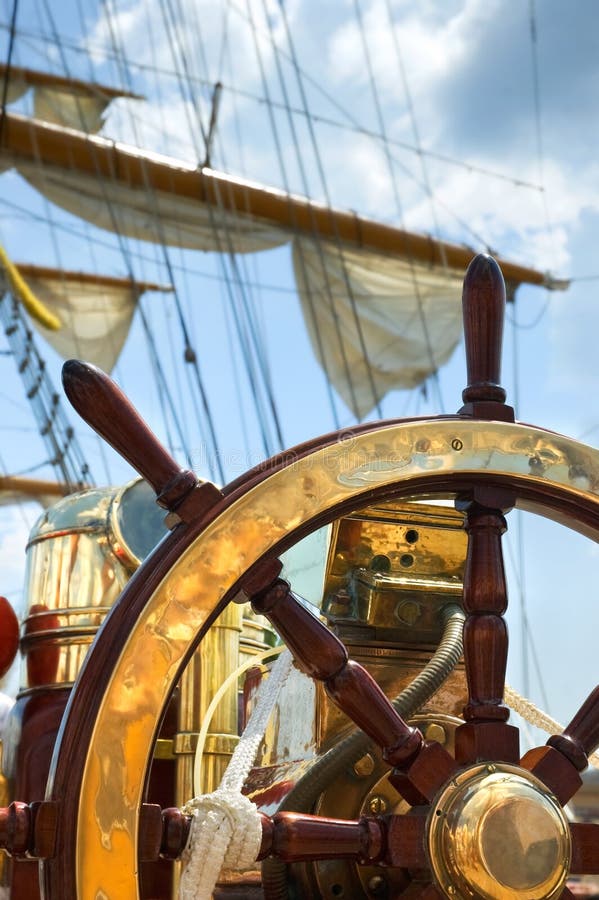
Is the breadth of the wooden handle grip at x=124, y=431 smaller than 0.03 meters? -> No
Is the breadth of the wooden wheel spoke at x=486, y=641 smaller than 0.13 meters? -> Yes
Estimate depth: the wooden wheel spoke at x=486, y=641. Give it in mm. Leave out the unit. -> 2485
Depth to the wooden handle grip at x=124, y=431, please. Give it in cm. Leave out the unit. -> 241.0
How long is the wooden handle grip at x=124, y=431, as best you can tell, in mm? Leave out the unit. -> 224
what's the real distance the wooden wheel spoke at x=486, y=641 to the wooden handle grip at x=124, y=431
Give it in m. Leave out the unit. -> 0.547
